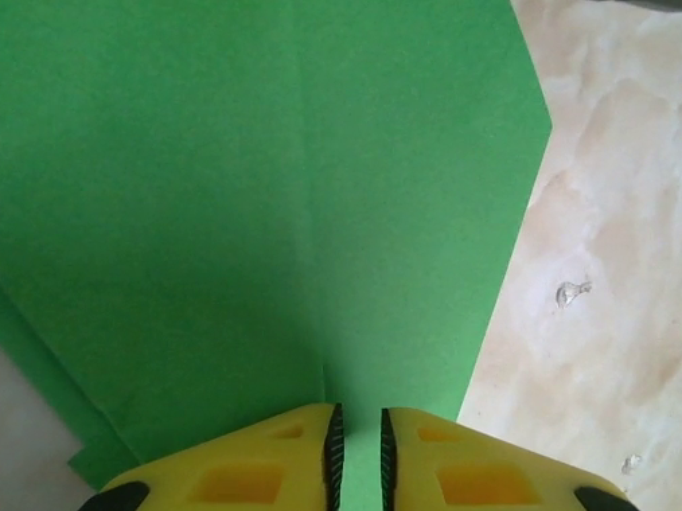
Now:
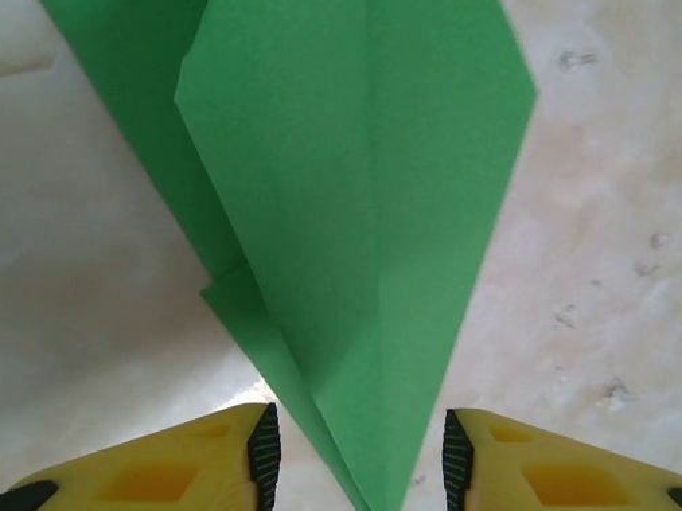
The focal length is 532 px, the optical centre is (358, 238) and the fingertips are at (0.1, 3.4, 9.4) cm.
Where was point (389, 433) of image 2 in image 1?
out of view
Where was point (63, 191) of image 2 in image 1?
out of view
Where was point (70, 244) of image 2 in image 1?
out of view
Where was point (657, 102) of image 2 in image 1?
[641, 320]
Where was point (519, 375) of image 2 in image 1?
out of view
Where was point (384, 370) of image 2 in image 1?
out of view
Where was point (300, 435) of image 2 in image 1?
out of view
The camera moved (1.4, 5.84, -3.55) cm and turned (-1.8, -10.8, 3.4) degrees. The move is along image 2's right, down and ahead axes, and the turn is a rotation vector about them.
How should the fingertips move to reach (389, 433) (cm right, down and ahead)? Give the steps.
Same point in image 1: out of view, so can't triangulate
Depth: about 13.7 cm
Right of the camera = (x - centre x) * depth / focal length = (389 - 358) * 13.7 / 532 = 0.8 cm
Down from the camera = (y - centre y) * depth / focal length = (433 - 238) * 13.7 / 532 = 5.0 cm
From the fingertips = (right, down, depth) - fingertips = (0.8, 5.0, 13.7) - (0.1, 3.4, 9.4) = (0.7, 1.6, 4.3) cm
Between the fingers? no
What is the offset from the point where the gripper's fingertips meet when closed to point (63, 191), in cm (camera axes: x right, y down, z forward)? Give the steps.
Same point in image 1: out of view, so can't triangulate
Depth: about 11.0 cm
Right of the camera = (x - centre x) * depth / focal length = (63 - 358) * 11.0 / 532 = -6.1 cm
Down from the camera = (y - centre y) * depth / focal length = (191 - 238) * 11.0 / 532 = -1.0 cm
From the fingertips = (right, down, depth) - fingertips = (-6.1, -1.0, 11.0) - (0.1, 3.4, 9.4) = (-6.2, -4.4, 1.6) cm
Between the fingers? no
